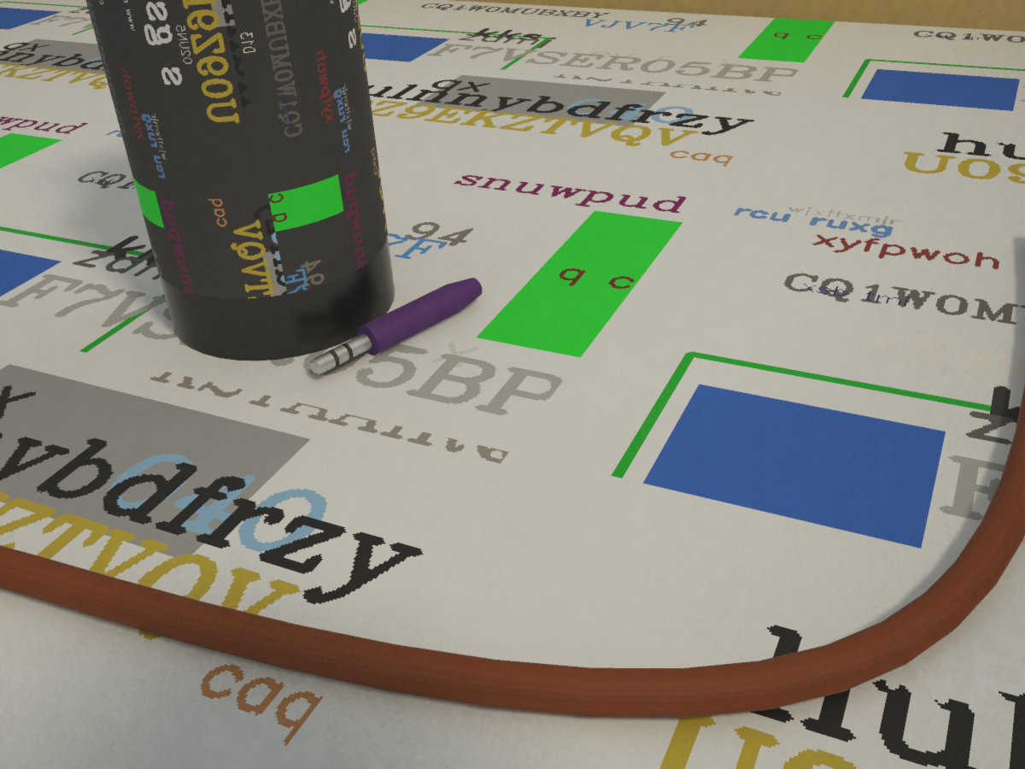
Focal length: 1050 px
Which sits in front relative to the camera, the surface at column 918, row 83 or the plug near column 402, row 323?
the plug near column 402, row 323
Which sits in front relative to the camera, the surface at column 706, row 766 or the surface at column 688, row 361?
the surface at column 706, row 766
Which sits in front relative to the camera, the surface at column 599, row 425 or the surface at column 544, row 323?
the surface at column 599, row 425
